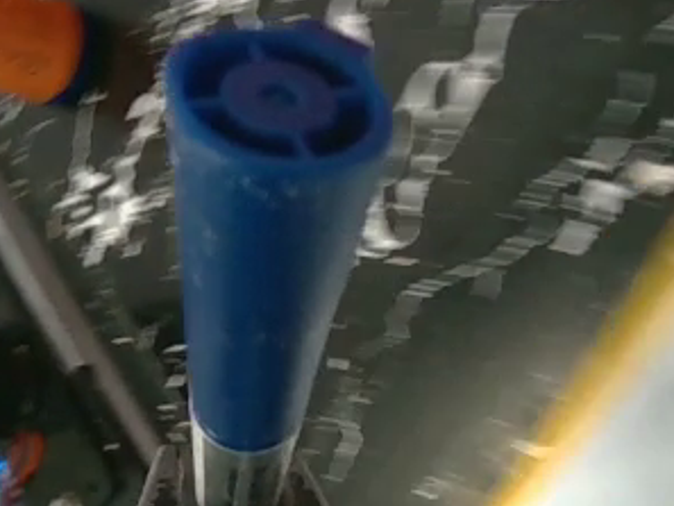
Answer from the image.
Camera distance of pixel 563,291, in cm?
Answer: Approximately 29.9 cm
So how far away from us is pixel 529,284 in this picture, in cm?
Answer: Approximately 30.7 cm
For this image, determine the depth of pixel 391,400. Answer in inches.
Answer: Approximately 13.3 in
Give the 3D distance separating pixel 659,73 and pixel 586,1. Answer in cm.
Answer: Approximately 3.6 cm
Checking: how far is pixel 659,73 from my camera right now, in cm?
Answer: Approximately 28.8 cm
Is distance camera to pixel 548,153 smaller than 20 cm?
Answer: No
